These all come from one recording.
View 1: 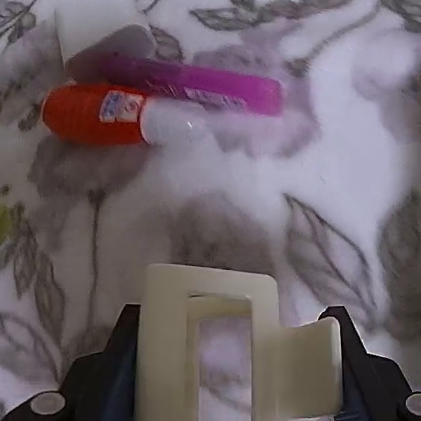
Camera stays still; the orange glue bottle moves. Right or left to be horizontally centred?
Right.
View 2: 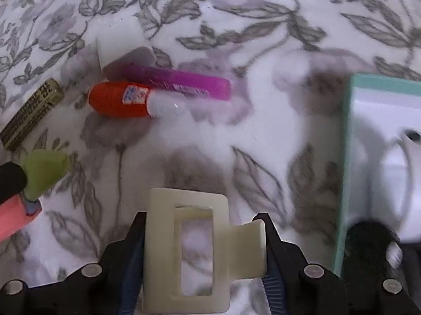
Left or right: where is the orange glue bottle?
Left.
